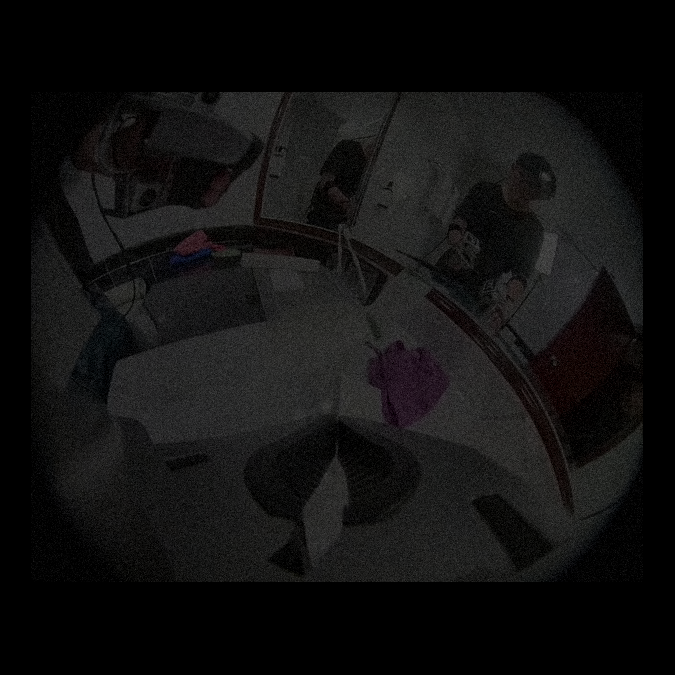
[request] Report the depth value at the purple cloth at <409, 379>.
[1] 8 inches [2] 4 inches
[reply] 1
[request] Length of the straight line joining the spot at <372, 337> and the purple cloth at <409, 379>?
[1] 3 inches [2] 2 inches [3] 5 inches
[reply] 3
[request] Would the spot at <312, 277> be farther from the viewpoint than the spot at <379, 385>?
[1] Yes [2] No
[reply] 1
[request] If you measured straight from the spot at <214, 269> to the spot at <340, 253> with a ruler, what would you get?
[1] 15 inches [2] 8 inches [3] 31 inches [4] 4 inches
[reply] 1
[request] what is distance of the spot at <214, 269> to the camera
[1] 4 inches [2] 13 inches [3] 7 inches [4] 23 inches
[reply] 2
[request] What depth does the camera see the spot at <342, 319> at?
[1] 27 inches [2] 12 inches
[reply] 2
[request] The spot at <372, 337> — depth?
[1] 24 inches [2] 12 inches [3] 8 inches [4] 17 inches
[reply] 2
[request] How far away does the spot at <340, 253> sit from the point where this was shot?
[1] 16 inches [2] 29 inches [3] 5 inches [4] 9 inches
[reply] 1
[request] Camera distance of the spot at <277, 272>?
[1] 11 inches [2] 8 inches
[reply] 1
